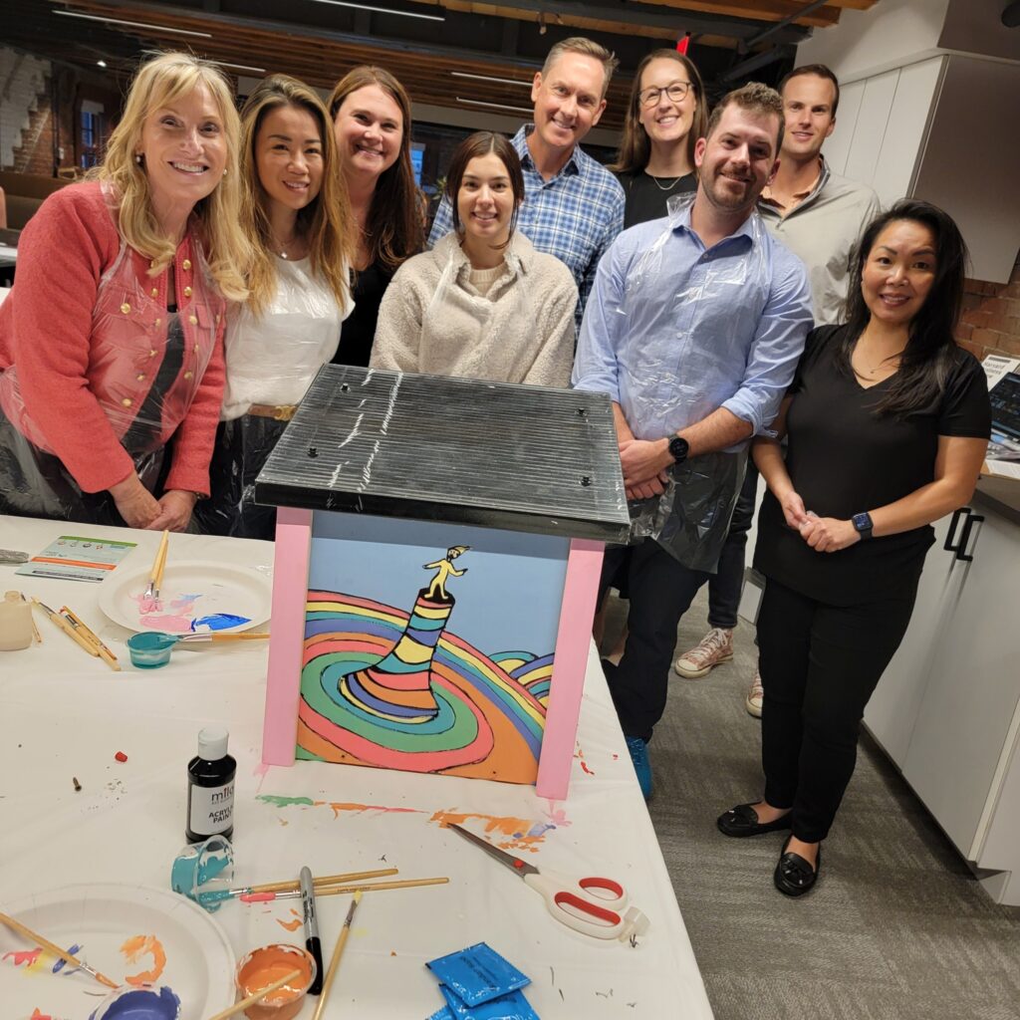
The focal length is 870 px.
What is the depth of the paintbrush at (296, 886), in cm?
84.4
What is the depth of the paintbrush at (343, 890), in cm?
85.2
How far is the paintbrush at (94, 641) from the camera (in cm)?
120.6
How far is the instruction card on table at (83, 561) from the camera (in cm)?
144.0
